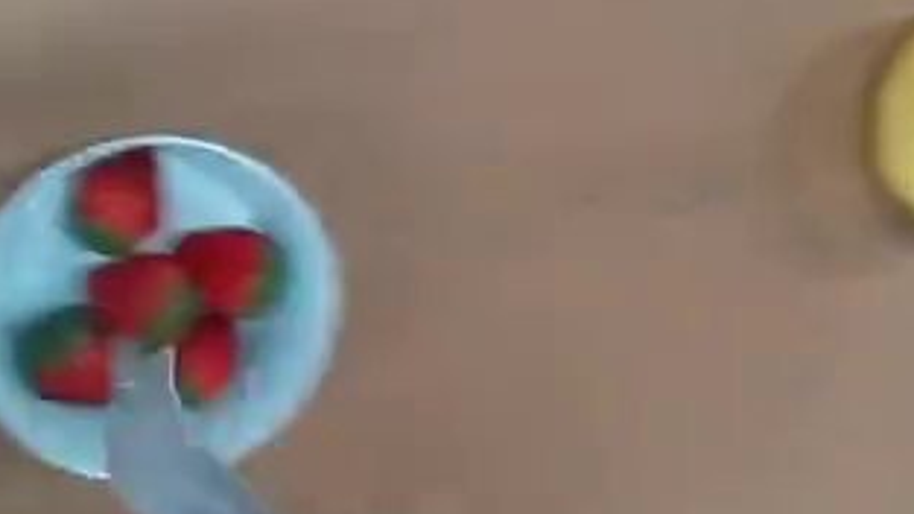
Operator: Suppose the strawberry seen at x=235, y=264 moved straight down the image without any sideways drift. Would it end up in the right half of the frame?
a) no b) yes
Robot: a
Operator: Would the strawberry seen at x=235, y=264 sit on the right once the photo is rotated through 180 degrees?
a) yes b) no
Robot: a
